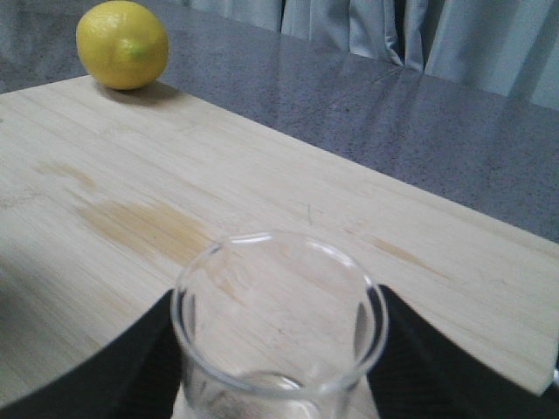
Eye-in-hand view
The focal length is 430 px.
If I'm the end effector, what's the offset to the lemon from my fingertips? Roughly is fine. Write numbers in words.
Left by eleven centimetres, up by seven centimetres, forward by twenty-two centimetres

